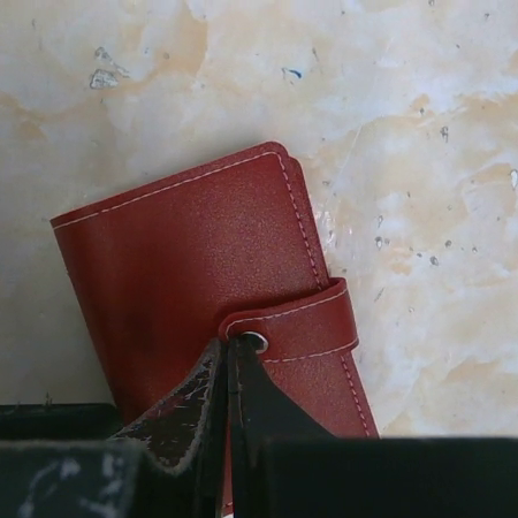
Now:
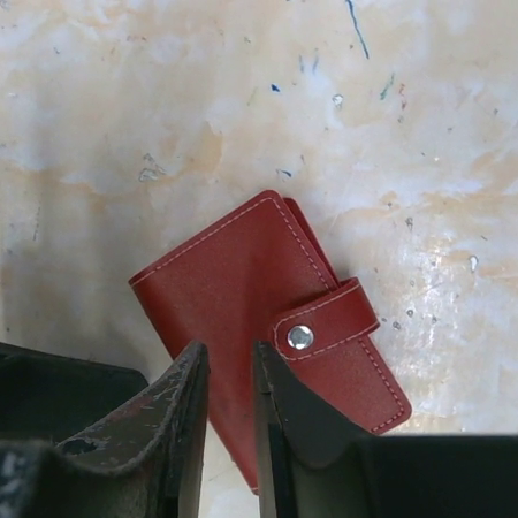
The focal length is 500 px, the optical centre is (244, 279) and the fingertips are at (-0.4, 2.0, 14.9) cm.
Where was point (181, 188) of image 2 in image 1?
[153, 97]
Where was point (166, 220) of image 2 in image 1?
[134, 144]
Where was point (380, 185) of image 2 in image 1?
[410, 87]
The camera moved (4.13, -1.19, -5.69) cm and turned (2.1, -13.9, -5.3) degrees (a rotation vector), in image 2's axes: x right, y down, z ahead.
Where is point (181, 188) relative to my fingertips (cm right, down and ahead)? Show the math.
In image 1: (153, 97)
Lens distortion: small
Corrected for the turn = (153, 97) rotated by (-2.1, 13.9, 5.3) degrees = (291, 117)
Shift in x = 291 - 181 = 110 px
Pixels from centre = 291 - 244 = 47 px
Depth = (focal length * move right - pixels from centre * move ahead) / shift = (500 * 4.13 - 47 * (-5.69)) / 110 = (2065 - (-267.43)) / 110 = 2332.43 / 110 = 21.2 cm
Right of the camera = (x - centre x) * depth / focal length = (181 - 244) * 21.2 / 500 = -2.7 cm
Down from the camera = (y - centre y) * depth / focal length = (188 - 279) * 21.2 / 500 = -3.9 cm
Offset = (right, down, depth) - fingertips = (-2.7, -3.9, 21.2) - (-0.4, 2.0, 14.9) = (-2.3, -5.9, 6.3) cm
Between the fingers? no
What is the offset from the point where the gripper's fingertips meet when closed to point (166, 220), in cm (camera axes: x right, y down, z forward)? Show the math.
In image 1: (134, 144)
Lens distortion: small
Corrected for the turn = (134, 144) rotated by (-2.1, 13.9, 5.3) degrees = (269, 162)
Shift in x = 269 - 166 = 103 px
Pixels from centre = 269 - 244 = 25 px
Depth = (focal length * move right - pixels from centre * move ahead) / shift = (500 * 4.13 - 25 * (-5.69)) / 103 = (2065 - (-142.25)) / 103 = 2207.25 / 103 = 21.4 cm
Right of the camera = (x - centre x) * depth / focal length = (166 - 244) * 21.4 / 500 = -3.3 cm
Down from the camera = (y - centre y) * depth / focal length = (220 - 279) * 21.4 / 500 = -2.5 cm
Offset = (right, down, depth) - fingertips = (-3.3, -2.5, 21.4) - (-0.4, 2.0, 14.9) = (-2.9, -4.5, 6.5) cm
Between the fingers? no
